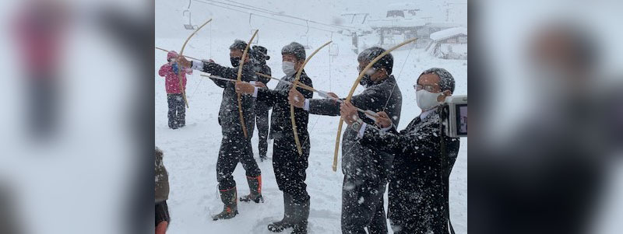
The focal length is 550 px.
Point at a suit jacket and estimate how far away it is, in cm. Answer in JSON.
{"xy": [351, 147], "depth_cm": 460.9}
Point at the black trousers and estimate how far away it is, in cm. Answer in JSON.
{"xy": [291, 167], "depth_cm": 498.9}
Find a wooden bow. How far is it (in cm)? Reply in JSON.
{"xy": [353, 89], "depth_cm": 446.2}
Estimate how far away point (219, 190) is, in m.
4.852
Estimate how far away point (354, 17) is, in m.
4.237
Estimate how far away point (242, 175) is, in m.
5.046
